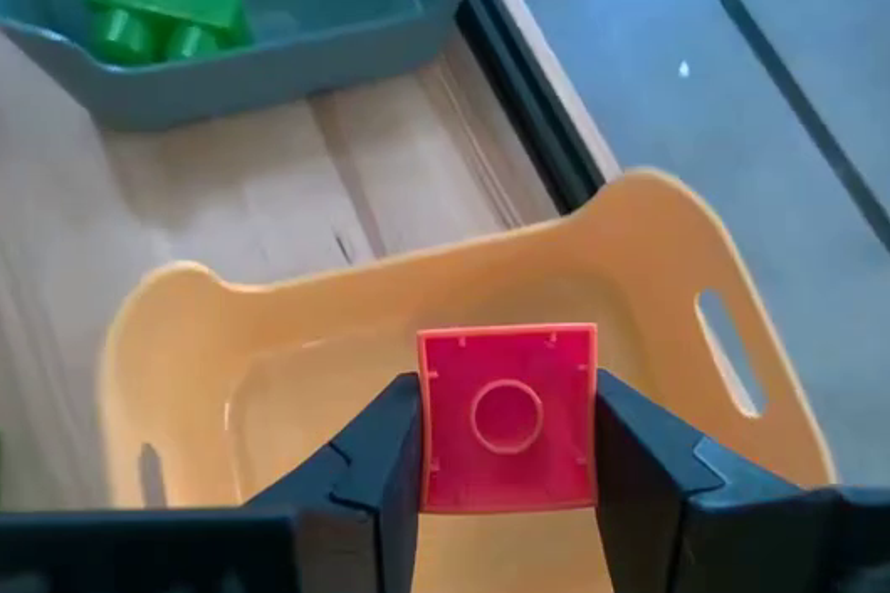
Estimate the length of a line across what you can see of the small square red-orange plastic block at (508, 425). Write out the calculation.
Real size ≈ 3.1 cm
Edges: (506, 327), (510, 512)
Size in the image = √((510 − 506)² + (512 − 327)²) = 185 px
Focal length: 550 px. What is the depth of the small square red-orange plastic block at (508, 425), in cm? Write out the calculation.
Distance from the camera = focal length × real size / size in the image = 550 × 3.1 / 185 = 9.2 cm
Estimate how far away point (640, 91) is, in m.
1.14
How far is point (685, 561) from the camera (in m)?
0.06
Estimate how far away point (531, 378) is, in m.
0.09
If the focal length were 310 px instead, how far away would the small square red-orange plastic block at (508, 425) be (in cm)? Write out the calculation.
Distance from the camera = focal length × real size / size in the image = 310 × 3.1 / 185 = 5.2 cm
